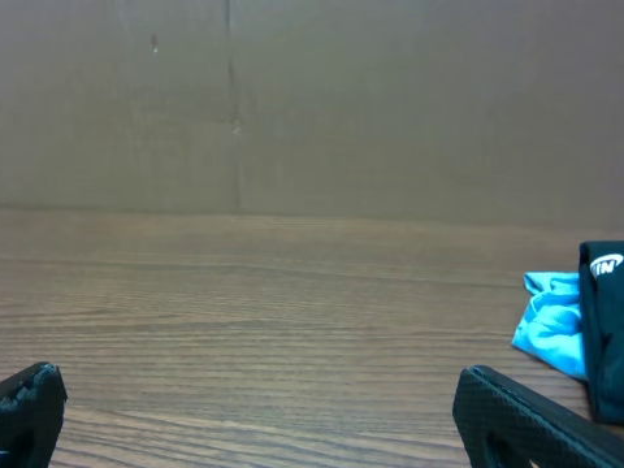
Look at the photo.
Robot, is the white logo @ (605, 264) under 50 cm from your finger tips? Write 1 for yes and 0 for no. 1
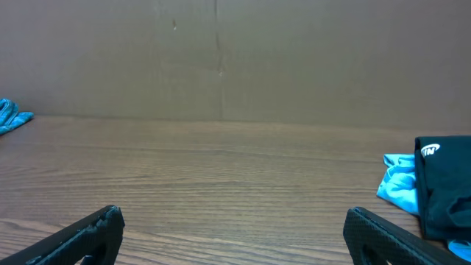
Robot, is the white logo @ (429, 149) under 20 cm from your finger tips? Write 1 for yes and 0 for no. 0
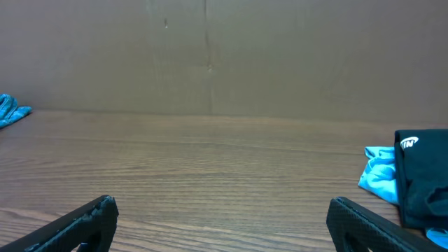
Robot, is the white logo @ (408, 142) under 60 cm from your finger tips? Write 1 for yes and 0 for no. 1
